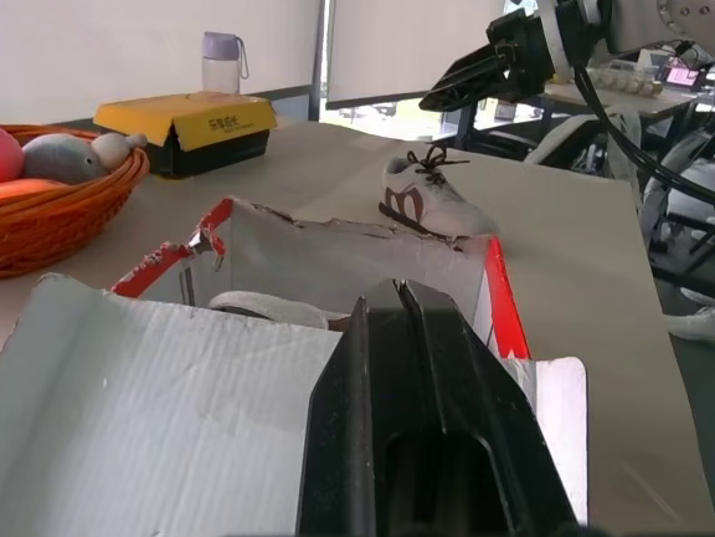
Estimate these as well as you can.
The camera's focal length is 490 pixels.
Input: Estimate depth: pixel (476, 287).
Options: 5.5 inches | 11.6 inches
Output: 11.6 inches
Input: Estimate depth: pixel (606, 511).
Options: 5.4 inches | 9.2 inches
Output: 9.2 inches
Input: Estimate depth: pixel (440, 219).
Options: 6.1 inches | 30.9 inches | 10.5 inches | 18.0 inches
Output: 18.0 inches
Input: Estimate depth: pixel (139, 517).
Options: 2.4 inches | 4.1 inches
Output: 4.1 inches
